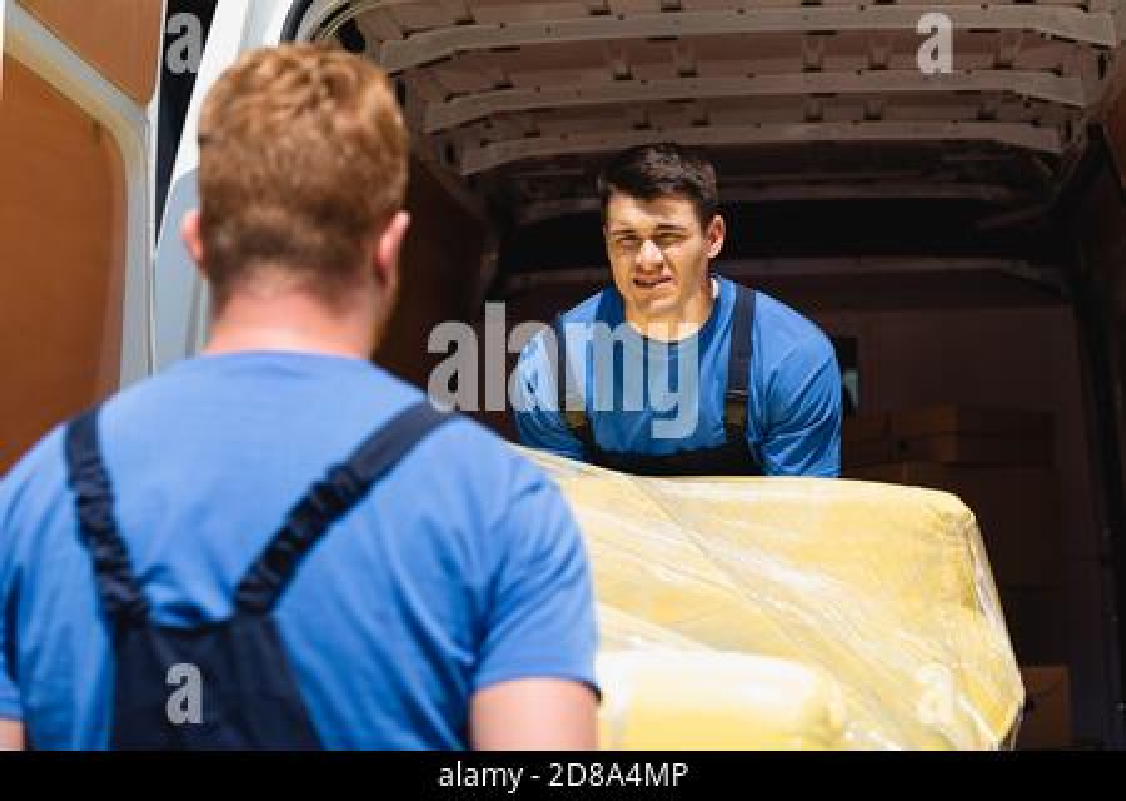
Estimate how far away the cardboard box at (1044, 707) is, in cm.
516.4
